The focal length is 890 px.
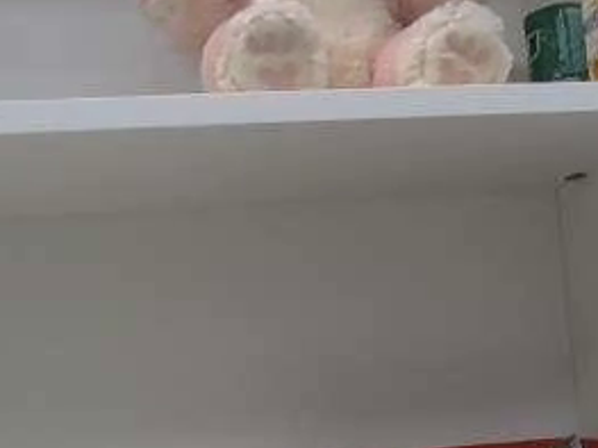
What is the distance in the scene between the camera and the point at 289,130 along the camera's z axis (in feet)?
1.683

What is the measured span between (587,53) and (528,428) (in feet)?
1.022

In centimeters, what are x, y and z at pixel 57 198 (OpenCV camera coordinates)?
(-17.1, -1.7, 64.9)

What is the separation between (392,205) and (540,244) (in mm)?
132

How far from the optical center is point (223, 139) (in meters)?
0.525

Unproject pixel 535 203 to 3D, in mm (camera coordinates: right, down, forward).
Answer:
(202, -17, 758)

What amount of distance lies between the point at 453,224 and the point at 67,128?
370mm

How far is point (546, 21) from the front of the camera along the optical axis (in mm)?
633

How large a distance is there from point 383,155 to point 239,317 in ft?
0.649

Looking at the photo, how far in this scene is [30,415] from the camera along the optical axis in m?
0.683

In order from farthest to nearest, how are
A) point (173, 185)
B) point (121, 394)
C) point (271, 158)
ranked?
point (121, 394) → point (173, 185) → point (271, 158)

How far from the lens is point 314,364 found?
71.4 centimetres

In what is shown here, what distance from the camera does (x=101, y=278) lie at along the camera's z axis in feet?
2.318

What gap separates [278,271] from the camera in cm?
72.3

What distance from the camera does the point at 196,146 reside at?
0.532 metres

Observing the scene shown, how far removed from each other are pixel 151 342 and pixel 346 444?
6.92 inches

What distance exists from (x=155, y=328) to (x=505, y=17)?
15.55 inches

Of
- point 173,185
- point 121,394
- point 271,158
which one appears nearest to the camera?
point 271,158

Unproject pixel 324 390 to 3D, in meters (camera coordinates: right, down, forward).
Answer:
(0.020, 0.134, 0.711)

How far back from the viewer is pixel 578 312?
28.51 inches

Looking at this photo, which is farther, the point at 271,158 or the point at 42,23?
the point at 42,23

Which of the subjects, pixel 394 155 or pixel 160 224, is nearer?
pixel 394 155

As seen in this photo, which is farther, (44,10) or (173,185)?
(44,10)
